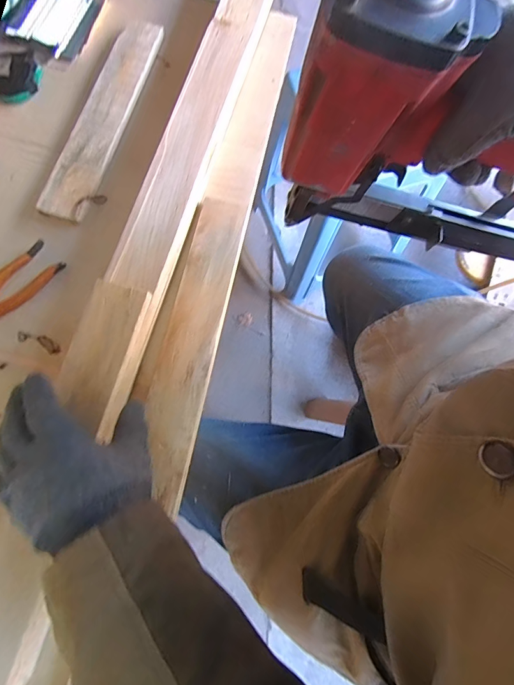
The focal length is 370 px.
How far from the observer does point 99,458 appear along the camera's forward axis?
285mm

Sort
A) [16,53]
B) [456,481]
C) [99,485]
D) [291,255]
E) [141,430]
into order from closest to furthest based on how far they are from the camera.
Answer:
[456,481]
[99,485]
[141,430]
[16,53]
[291,255]

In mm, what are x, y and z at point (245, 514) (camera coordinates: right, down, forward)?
(-14, 208, 447)

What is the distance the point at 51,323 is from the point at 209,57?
0.42m

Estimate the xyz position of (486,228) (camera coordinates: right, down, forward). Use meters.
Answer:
(0.239, -0.119, 0.385)

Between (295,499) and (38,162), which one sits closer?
(295,499)

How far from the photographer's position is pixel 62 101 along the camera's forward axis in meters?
0.53

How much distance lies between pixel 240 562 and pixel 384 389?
0.916 ft

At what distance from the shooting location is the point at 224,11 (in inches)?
20.92

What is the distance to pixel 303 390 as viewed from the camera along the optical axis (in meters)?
1.05

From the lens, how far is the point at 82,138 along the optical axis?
1.658 ft

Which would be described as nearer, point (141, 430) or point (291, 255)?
point (141, 430)

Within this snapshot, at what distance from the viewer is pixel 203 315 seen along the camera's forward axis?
45.2cm

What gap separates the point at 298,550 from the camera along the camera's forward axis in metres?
0.41

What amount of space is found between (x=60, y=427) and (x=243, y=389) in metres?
0.75

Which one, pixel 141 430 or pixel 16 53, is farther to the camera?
pixel 16 53

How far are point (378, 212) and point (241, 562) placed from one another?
43.7cm

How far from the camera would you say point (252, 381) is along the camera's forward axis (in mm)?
1039

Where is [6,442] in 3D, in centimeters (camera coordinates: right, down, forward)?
(-19.9, 7.9, 29.2)

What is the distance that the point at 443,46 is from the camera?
18.8 cm

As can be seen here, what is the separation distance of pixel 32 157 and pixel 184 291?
29.6 centimetres

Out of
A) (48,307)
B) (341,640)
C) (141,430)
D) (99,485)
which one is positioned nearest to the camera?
(99,485)

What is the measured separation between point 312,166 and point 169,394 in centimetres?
27.6
